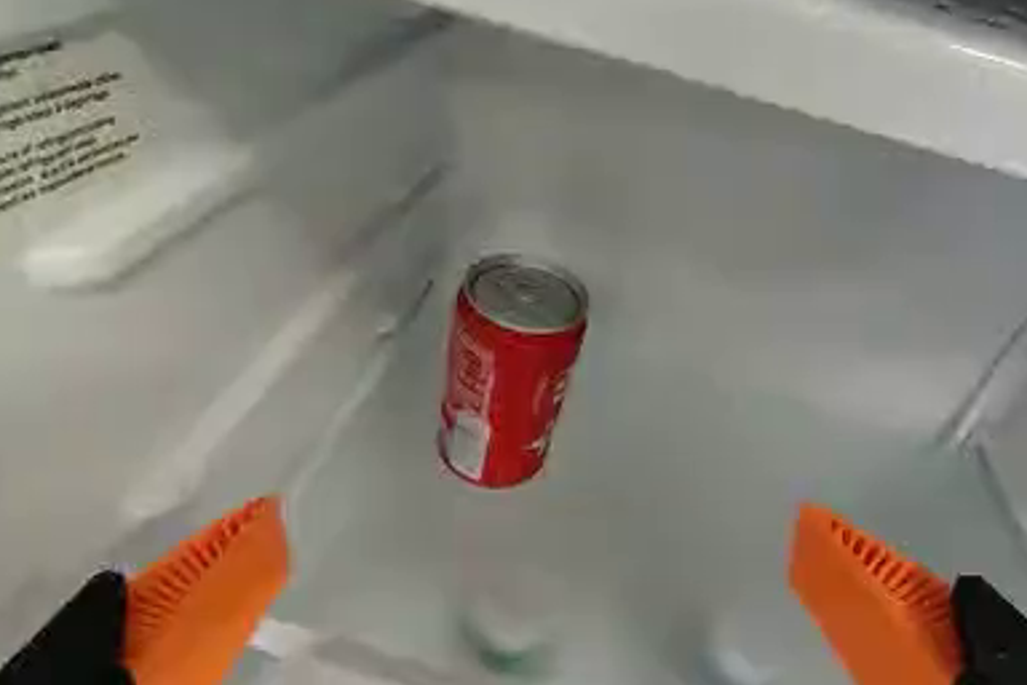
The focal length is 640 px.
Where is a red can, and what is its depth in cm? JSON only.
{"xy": [514, 378], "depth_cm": 27.0}
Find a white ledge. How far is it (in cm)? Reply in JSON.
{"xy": [736, 12], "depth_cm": 8.9}
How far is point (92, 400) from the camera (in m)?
0.16
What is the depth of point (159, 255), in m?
0.17
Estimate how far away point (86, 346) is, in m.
0.15
